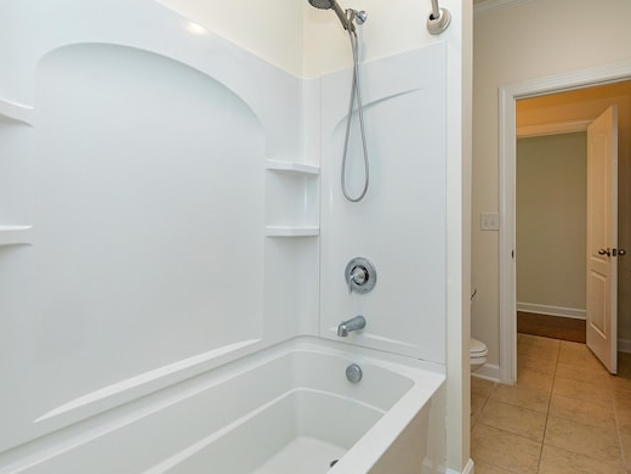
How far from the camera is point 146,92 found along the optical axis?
3.86ft

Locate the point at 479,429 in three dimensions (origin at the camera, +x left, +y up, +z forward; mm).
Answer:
(-930, -1080, 1846)

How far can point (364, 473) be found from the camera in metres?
0.85

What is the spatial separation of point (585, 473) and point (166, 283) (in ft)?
6.56

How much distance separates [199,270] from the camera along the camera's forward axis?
4.41ft

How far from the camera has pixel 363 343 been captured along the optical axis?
5.11ft

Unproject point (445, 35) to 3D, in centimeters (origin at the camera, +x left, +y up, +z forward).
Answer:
(-53, 82, 132)

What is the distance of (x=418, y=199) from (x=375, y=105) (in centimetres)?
48

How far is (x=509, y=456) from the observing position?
1.62 meters

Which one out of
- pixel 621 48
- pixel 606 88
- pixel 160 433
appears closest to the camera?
pixel 160 433

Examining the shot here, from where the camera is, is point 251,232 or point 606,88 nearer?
point 251,232

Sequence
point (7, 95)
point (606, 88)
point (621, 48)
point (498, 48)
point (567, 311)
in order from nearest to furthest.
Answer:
point (7, 95), point (621, 48), point (498, 48), point (606, 88), point (567, 311)

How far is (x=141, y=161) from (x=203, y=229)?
318 millimetres

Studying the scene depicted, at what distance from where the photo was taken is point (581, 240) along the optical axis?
3.81m

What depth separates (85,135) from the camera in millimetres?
1052

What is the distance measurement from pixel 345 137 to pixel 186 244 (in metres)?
0.85

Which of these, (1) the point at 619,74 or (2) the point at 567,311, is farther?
(2) the point at 567,311

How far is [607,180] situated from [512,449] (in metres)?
2.24

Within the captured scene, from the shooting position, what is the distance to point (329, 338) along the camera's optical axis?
5.47 ft

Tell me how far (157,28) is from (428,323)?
1.47 meters

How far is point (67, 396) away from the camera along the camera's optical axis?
1.02 m

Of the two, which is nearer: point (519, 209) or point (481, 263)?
point (481, 263)

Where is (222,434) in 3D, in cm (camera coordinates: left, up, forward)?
(34, -75, 133)
